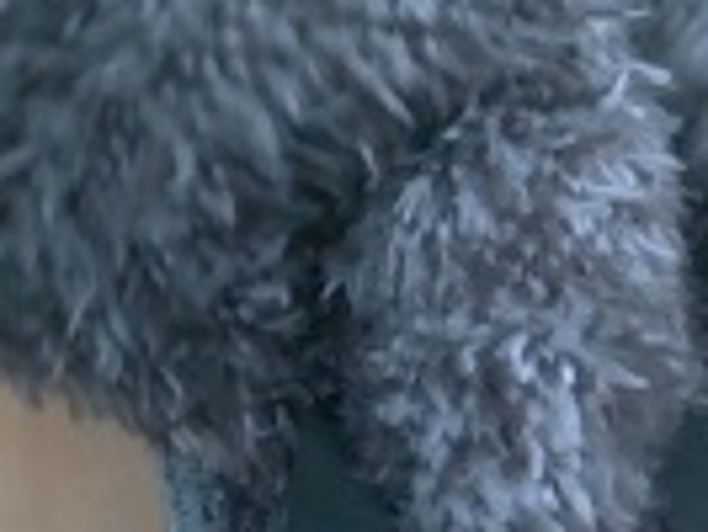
So how far away from us is the spot at (236, 258) in this picture? Round it.
Around 9 centimeters
Depth to the spot at (290, 162), please. Round it.
Around 9 centimeters
Quick one: depth of the spot at (391, 273)? Round it.
Around 9 centimeters
What's the range from the camera to the spot at (668, 66)? Round it.
Around 10 centimeters
What's the straight distance from the spot at (290, 162) over to the spot at (236, 258)? Round it.
Around 1 centimeter
what depth is the spot at (146, 34) at
Round it.
Around 9 centimeters
Measure how far the spot at (668, 66) and the spot at (391, 273) are from each other. Round it.
Around 3 centimeters
Let me know the depth of the spot at (322, 508). Round it.
Around 8 centimeters
